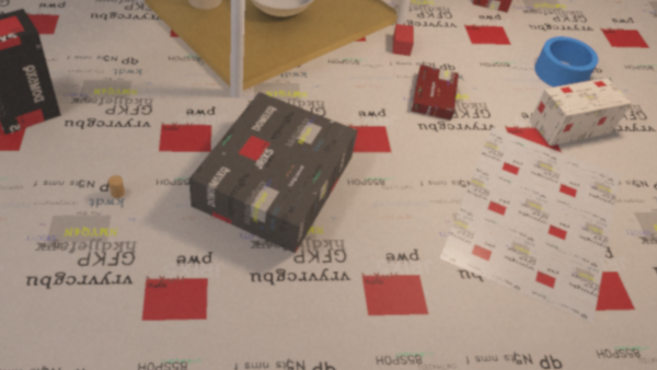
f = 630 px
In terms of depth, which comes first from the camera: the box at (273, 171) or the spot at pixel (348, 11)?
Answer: box at (273, 171)
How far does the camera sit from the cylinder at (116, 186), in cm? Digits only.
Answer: 86.8
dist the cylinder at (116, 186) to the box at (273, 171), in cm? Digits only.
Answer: 21.9
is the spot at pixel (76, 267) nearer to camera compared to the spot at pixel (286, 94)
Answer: Yes
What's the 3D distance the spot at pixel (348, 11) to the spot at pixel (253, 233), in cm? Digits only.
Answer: 54.7
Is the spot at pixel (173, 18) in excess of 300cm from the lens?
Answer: No
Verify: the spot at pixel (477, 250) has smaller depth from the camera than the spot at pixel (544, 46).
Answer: Yes
